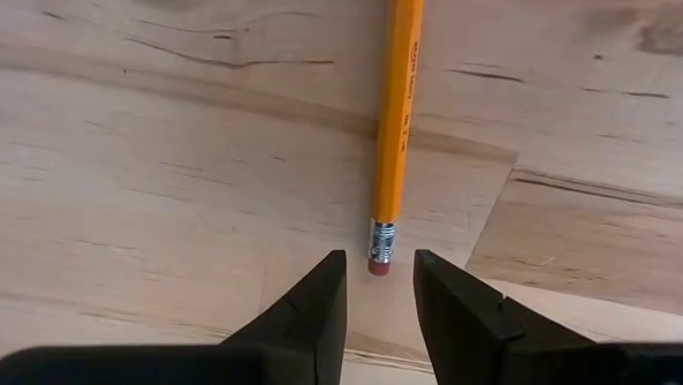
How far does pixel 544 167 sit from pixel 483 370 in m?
0.06

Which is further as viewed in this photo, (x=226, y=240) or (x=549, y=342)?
(x=226, y=240)

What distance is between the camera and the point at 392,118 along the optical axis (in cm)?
9.3

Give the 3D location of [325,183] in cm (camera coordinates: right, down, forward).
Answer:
(-0.4, -0.2, 10.7)

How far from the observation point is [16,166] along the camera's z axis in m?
0.11

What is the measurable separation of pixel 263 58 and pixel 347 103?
23 millimetres

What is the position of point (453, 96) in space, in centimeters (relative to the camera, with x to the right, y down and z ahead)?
(2.9, -2.4, 9.5)

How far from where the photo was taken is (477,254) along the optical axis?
117 mm

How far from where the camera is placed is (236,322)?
0.13 meters

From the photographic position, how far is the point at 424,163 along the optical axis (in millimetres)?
103

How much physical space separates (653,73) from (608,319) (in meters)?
0.09

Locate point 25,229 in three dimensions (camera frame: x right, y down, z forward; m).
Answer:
(-0.097, 0.012, 0.116)

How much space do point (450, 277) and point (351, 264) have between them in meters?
0.04

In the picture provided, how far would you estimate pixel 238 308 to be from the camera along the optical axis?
0.13m

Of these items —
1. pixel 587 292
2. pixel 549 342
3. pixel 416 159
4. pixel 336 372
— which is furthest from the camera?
pixel 587 292

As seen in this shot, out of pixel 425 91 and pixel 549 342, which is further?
pixel 425 91

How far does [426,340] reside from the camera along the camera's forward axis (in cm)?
9.2

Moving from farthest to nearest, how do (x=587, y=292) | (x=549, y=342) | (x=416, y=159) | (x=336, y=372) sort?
(x=587, y=292)
(x=416, y=159)
(x=336, y=372)
(x=549, y=342)

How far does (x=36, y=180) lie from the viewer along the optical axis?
10.8 cm

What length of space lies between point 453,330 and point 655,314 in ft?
0.34

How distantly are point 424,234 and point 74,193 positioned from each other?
10.4 cm

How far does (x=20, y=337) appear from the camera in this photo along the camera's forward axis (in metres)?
0.14
